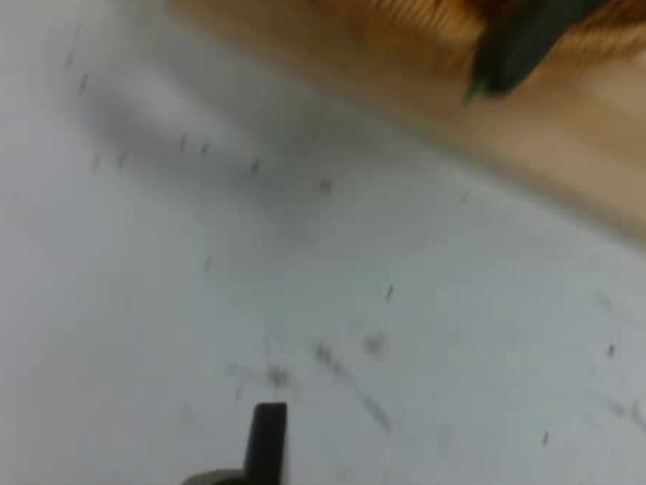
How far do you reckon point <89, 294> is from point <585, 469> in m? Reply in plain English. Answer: The distance is about 0.215 metres.
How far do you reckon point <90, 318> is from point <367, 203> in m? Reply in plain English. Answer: The distance is about 0.127 metres.
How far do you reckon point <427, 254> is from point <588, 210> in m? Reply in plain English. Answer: The distance is about 0.074 metres.
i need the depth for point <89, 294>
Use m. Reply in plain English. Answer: Roughly 0.367 metres from the viewpoint.
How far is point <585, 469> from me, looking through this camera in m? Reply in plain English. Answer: Estimated at 0.354 metres.
